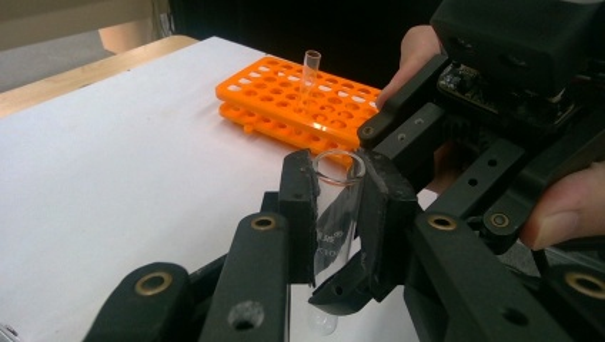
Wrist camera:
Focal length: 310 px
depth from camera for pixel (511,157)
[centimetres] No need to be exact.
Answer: Approx. 11 cm
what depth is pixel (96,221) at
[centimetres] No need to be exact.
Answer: Approx. 27 cm
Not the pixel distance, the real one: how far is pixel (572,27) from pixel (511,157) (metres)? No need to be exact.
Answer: Approx. 0.04 m
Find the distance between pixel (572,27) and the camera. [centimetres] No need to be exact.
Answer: Approx. 8 cm
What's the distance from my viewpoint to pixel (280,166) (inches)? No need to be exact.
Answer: Approx. 13 in
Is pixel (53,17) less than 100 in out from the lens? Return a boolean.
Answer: True
